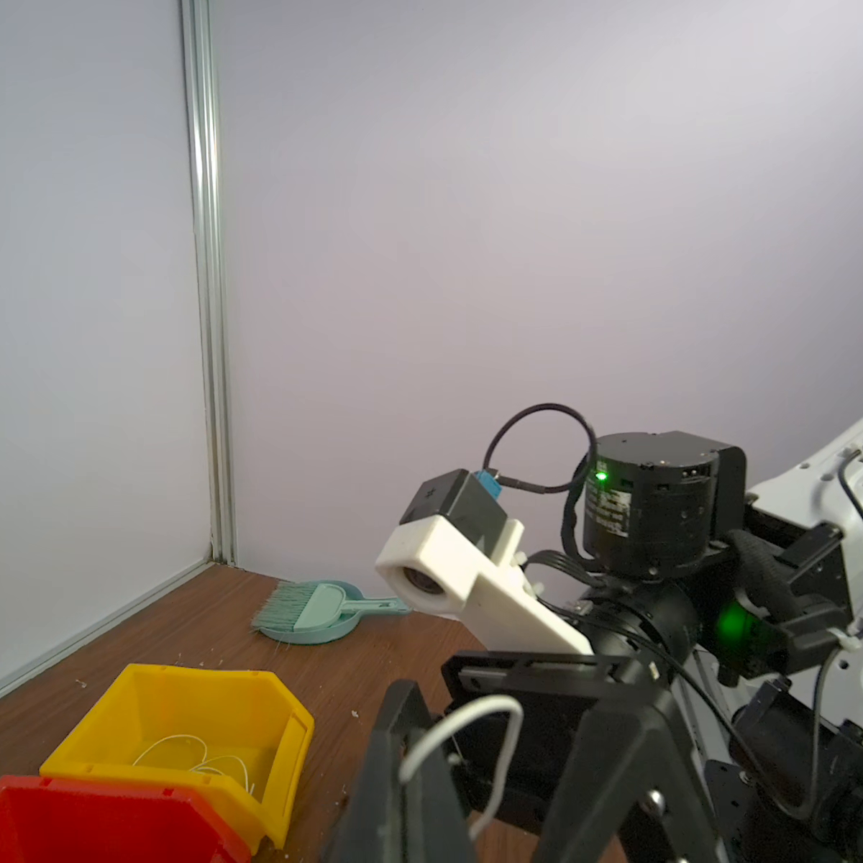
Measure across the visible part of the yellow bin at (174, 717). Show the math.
Real size ≈ 18.5 cm
Edge pixels: (97, 703), (299, 775)
Apparent size = √((299 - 97)² + (775 - 703)²) = 214 px
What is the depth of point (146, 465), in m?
0.708
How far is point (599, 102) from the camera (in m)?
0.539
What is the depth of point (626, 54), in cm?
52.1
